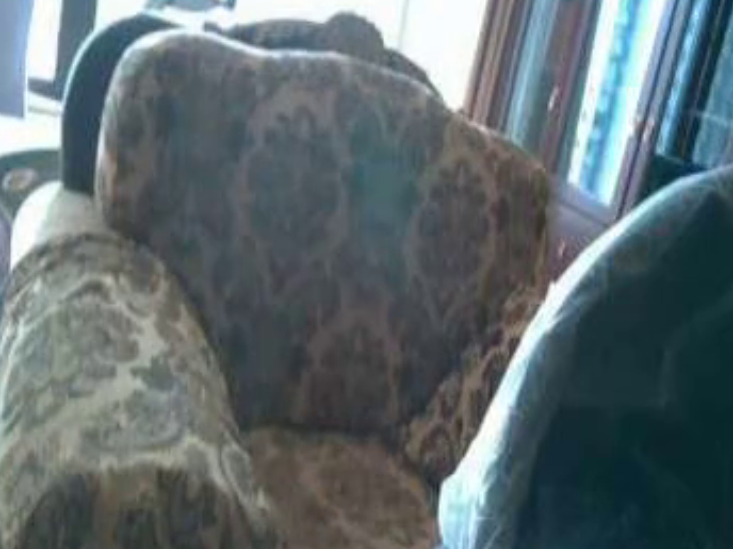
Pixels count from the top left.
> Please estimate how far the point at [233, 150] lies from the point at [497, 45]. Measure in meters.
Around 2.38 m
> How much further away from here is the point at [497, 45] than the point at [233, 150] (meters)?
Around 2.09 m
> What's the distance between the point at [465, 369] and the point at [250, 235] (meters)?
Around 0.49 m
> Does the gap between the lens and the point at [431, 381] exceed 4 m?
No
> Can you tell if the point at [363, 452] is more than 3 m away from the camera?
No
> Estimate, in the real 3D scene, the distance from the point at [363, 452] to the point at [431, 381]. Measure in meters.
Around 0.24 m
